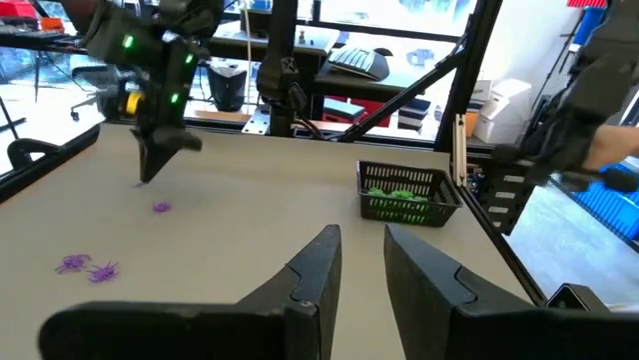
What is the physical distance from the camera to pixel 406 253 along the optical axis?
3.18 inches

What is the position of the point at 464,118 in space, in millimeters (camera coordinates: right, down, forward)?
(293, -134, 663)

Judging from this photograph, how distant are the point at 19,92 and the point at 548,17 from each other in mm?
4758

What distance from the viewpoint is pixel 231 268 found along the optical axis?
39.4cm

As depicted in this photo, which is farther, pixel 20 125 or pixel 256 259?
pixel 20 125

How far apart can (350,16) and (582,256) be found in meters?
2.225

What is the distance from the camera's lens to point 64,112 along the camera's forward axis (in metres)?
2.817

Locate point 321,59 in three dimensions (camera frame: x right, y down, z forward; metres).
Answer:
(-0.001, -0.374, 0.976)

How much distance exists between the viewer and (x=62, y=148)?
556 mm

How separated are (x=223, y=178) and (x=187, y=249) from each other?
7.12 inches

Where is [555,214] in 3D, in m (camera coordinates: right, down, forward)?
(1.530, 0.204, 2.100)

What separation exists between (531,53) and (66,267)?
135.19 inches

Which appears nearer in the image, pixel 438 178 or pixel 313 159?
pixel 438 178

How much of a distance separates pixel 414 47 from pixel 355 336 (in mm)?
2928

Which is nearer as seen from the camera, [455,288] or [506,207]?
[455,288]

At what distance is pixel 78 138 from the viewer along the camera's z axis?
23.45 inches

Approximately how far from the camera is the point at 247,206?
50.7 centimetres

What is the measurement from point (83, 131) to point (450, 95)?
72.7cm

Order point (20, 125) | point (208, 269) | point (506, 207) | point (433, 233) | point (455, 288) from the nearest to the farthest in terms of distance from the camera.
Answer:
1. point (455, 288)
2. point (208, 269)
3. point (433, 233)
4. point (506, 207)
5. point (20, 125)

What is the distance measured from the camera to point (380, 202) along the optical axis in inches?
19.68

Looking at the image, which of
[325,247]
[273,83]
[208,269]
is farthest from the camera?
[273,83]

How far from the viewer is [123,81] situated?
41.4 cm

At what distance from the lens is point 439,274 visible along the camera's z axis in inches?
2.74
